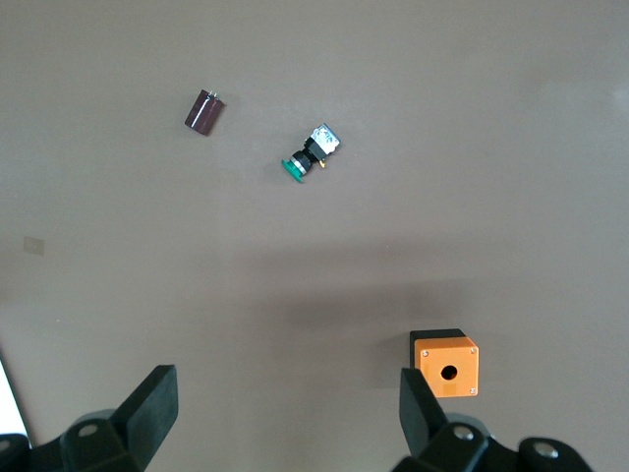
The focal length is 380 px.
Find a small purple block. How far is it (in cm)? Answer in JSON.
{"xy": [206, 108], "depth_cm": 49.5}
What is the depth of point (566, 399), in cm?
57.6
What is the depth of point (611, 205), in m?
0.529
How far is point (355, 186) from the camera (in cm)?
52.9
